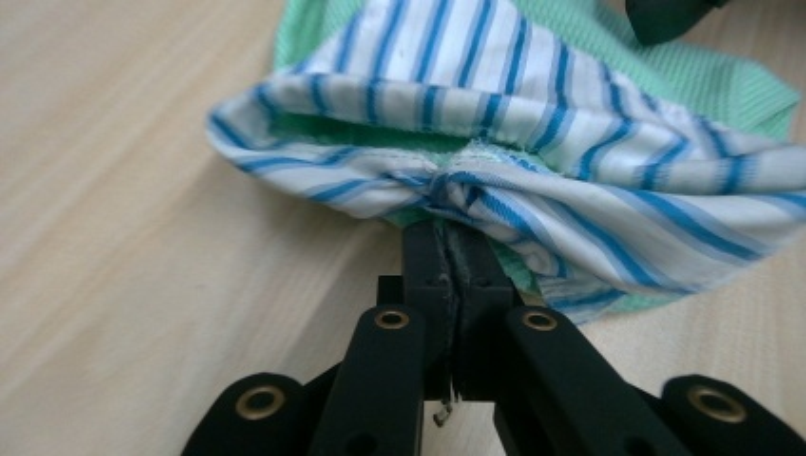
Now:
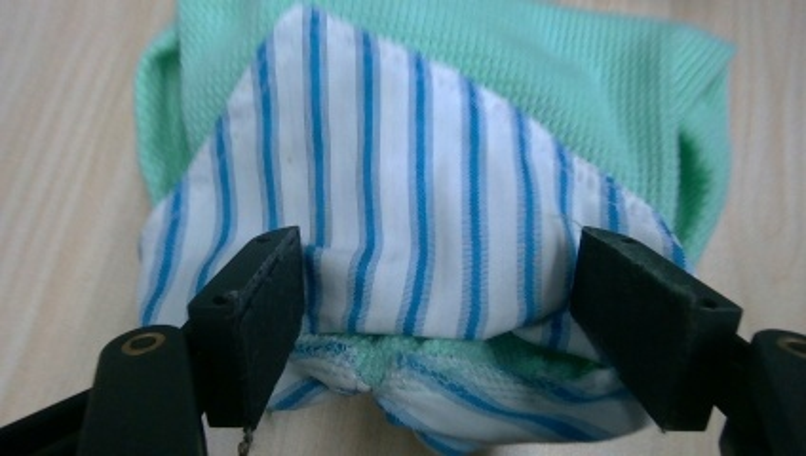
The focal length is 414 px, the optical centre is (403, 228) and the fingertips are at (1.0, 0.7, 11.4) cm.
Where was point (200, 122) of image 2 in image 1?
[338, 17]
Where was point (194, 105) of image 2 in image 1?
[338, 5]
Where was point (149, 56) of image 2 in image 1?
out of view
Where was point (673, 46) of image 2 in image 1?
[744, 77]
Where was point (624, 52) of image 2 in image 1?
[699, 73]
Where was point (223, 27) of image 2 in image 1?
out of view
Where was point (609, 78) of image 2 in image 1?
[681, 91]
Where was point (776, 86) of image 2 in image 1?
out of view
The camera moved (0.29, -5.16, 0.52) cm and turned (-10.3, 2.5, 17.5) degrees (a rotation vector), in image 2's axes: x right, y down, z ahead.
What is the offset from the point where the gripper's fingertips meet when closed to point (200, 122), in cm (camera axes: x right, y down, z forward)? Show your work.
In image 1: (338, 17)
Lens distortion: small
Corrected for the turn = (338, 17) rotated by (10.3, -2.5, -17.5) degrees = (230, -52)
Parallax in y = -52 - 122 = -174 px
Pixels from centre = -52 - 228 = -280 px
Depth = (focal length × move down - pixels from centre × move ahead) / parallax = (414 × (-5.16) - (-280) × 0.52) / (-174) = (-2136.24 - (-145.6)) / (-174) = -1990.64 / (-174) = 11.4 cm
Right of the camera = (x - centre x) × depth / focal length = (200 - 403) × 11.4 / 414 = -5.6 cm
Down from the camera = (y - centre y) × depth / focal length = (122 - 228) × 11.4 / 414 = -2.9 cm
Offset = (right, down, depth) - fingertips = (-5.6, -2.9, 11.4) - (1.0, 0.7, 11.4) = (-6.6, -3.6, 0.0) cm
Between the fingers? no
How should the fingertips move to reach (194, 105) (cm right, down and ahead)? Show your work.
In image 1: (338, 5)
Lens distortion: small
Corrected for the turn = (338, 5) rotated by (10.3, -2.5, -17.5) degrees = (225, -66)
Parallax in y = -66 - 105 = -171 px
Pixels from centre = -66 - 228 = -294 px
Depth = (focal length × move down - pixels from centre × move ahead) / parallax = (414 × (-5.16) - (-294) × 0.52) / (-171) = (-2136.24 - (-152.88)) / (-171) = -1983.36 / (-171) = 11.6 cm
Right of the camera = (x - centre x) × depth / focal length = (194 - 403) × 11.6 / 414 = -5.9 cm
Down from the camera = (y - centre y) × depth / focal length = (105 - 228) × 11.6 / 414 = -3.4 cm
Offset = (right, down, depth) - fingertips = (-5.9, -3.4, 11.6) - (1.0, 0.7, 11.4) = (-6.9, -4.1, 0.2) cm
Between the fingers? no
